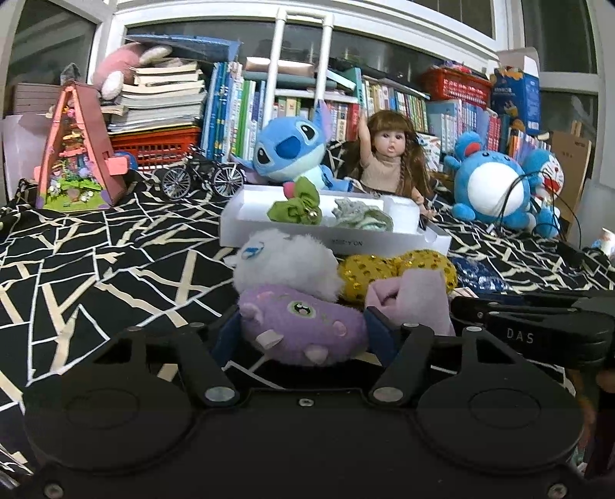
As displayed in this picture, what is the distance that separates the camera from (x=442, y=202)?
0.64 meters

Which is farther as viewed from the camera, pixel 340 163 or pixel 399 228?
pixel 340 163

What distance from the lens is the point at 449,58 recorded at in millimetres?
749

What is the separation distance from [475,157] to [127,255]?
720 millimetres

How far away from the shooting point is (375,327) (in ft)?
0.42

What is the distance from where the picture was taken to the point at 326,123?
1.868 ft

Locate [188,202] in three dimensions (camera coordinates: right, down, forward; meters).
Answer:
(-0.220, -0.075, 0.504)

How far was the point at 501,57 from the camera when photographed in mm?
689

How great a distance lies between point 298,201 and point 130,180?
0.41 m

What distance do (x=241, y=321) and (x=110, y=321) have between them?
0.413 feet

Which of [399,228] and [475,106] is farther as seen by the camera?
[475,106]

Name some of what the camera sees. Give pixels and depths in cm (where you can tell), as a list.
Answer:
- toy bicycle (202, 177): 55.4 cm
- white fluffy toy (286, 265)
- purple plush toy (304, 326): 13.3 cm
- pink house model (77, 154): 38.1 cm

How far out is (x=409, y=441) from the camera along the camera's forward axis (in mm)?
43

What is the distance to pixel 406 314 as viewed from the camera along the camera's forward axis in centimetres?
17.0

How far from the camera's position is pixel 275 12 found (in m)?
0.63

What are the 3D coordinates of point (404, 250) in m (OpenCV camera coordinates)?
(0.125, 0.010, 0.346)

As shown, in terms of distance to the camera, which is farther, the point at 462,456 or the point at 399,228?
the point at 399,228

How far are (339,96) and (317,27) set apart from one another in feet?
1.21
